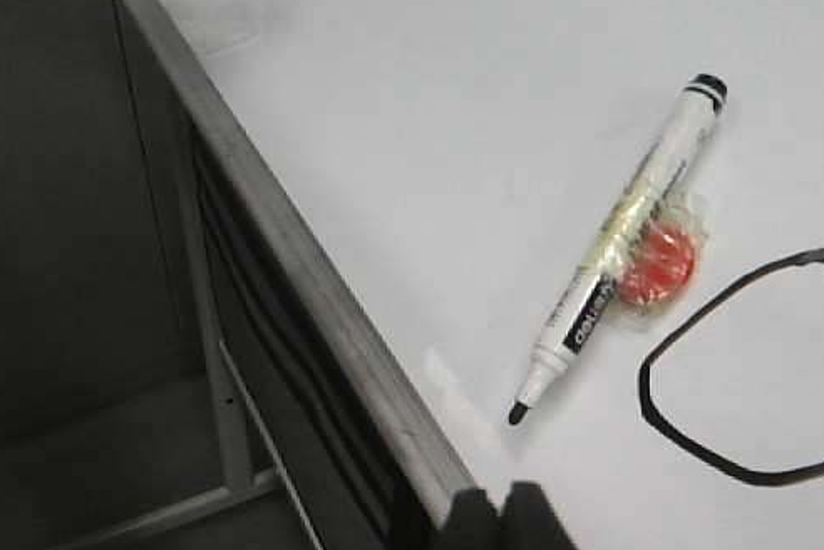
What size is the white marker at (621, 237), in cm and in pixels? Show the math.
Physical size ≈ 14.2 cm
Endpoints: (511, 423), (716, 78)
Size in the image = √((716 − 511)² + (423 − 78)²) = 401 px
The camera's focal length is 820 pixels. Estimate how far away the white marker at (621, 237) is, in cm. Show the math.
Distance from the camera = focal length × physical size / size in the image = 820 × 14.2 / 401 = 29.0 cm
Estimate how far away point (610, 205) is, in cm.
30.7
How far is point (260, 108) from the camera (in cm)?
42.5
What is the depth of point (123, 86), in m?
0.930
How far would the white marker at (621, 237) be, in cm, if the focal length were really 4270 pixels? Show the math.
Distance from the camera = focal length × physical size / size in the image = 4270 × 14.2 / 401 = 151.2 cm
